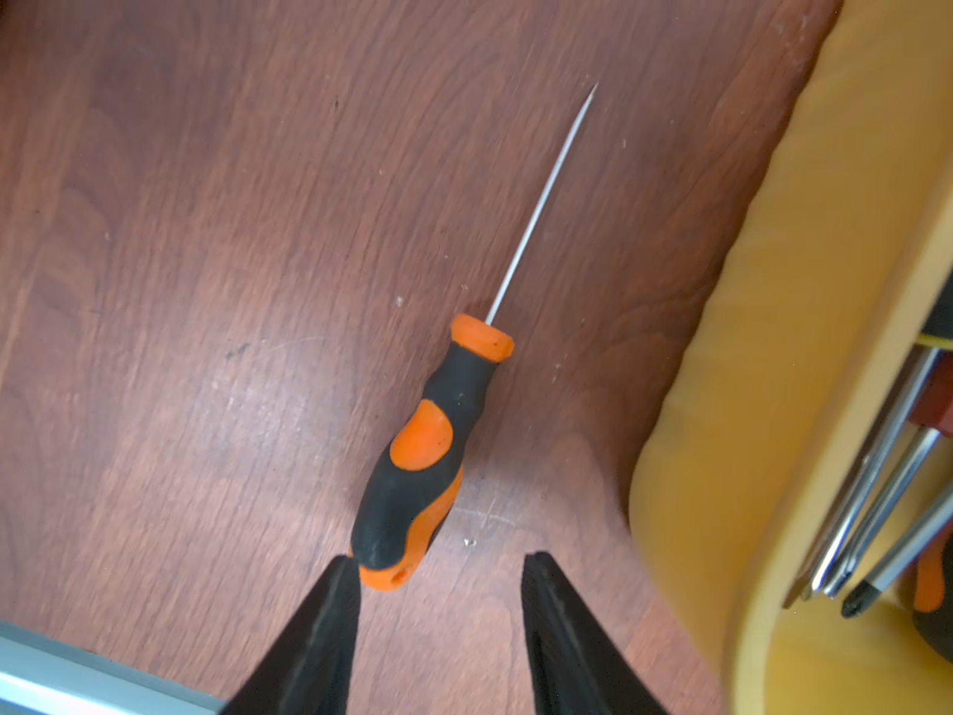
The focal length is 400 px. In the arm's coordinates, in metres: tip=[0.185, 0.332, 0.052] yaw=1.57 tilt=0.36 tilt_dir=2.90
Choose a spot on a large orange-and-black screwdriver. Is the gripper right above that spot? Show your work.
Large orange-and-black screwdriver: at (413, 482)
Spot straight below the gripper: (440, 519)
Error right in the picture ≈ -0.008 m
Error up in the picture ≈ 0.012 m
Picture right, in the arm's axes = (cos(yaw), sin(yaw)) = (cos(1.57), sin(1.57)) = (0.001, 1.000)
Picture up, in the arm's axes = (-sin(yaw), cos(yaw)) = (-1.000, 0.001)
Move = error right · picture right + error up · picture up = -0.008 · (0.001, 1.000) + 0.012 · (-1.000, 0.001) = (-0.012, -0.008) m
New position = tip + move = (0.185, 0.332) + (-0.012, -0.008) = (0.173, 0.324) m
Distance to move = √((-0.012)² + (-0.008)²) = 0.014 m
Lined up (within 0.02 m)? 0.014 < 0.02, so yes
